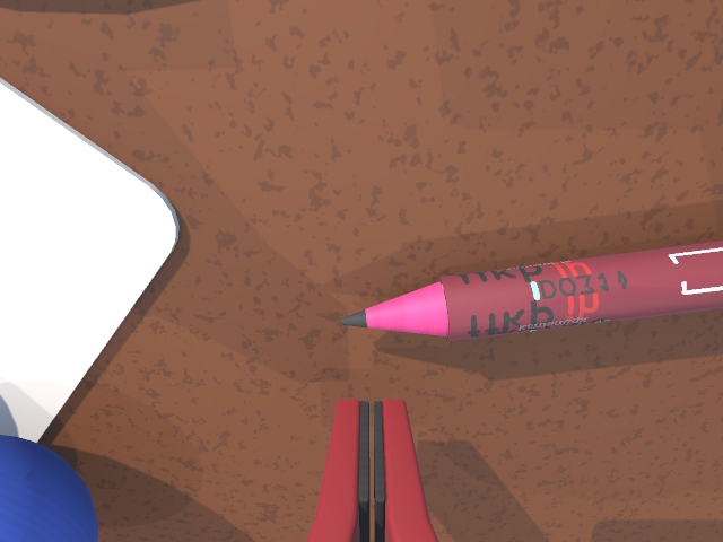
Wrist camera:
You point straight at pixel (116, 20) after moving 46 millimetres left and 84 millimetres up.
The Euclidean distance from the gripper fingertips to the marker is 52 millimetres.
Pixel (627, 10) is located 99 millimetres from the end effector's fingertips.
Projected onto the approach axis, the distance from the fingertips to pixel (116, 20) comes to 18 millimetres.
